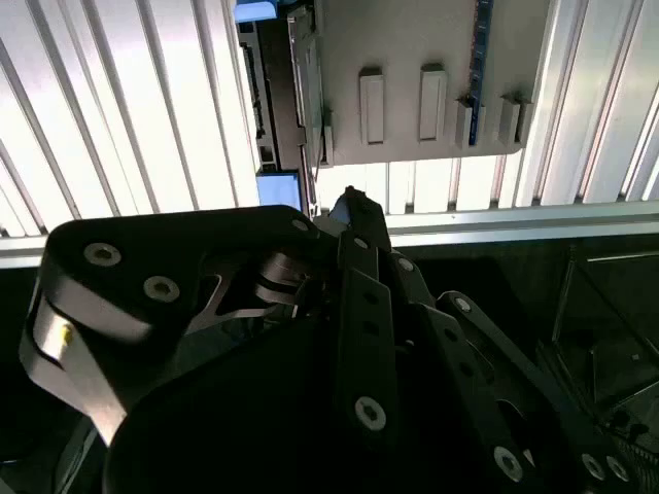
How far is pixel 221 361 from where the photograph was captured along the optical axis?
2.85 inches

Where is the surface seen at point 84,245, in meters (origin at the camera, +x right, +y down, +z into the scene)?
(-0.046, 0.000, 0.077)

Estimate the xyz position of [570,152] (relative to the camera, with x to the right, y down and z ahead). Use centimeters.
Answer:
(21.1, -7.9, 35.2)

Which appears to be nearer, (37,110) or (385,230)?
(385,230)

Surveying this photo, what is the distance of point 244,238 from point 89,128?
0.318 m

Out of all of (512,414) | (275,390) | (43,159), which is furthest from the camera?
(43,159)

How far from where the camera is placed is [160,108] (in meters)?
0.335

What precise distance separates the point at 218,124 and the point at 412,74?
161mm

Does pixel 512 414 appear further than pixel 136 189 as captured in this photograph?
No

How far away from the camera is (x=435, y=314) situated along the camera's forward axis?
10.2 cm

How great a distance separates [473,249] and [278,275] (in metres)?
1.325

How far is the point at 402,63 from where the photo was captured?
0.295 m

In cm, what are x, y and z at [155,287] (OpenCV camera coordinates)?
(-3.2, 0.8, 7.6)

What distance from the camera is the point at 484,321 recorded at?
119 millimetres

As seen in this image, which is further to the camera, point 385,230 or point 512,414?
point 385,230

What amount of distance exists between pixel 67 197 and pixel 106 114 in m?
0.096

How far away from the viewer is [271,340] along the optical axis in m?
0.082

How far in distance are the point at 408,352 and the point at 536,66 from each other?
275mm

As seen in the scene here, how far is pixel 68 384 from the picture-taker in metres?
0.083

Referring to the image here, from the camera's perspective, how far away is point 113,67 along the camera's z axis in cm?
31.7

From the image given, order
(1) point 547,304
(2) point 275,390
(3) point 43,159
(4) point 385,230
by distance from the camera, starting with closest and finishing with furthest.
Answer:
(2) point 275,390 < (4) point 385,230 < (3) point 43,159 < (1) point 547,304

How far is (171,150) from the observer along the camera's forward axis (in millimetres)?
354

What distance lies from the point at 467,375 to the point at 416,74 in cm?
26.5
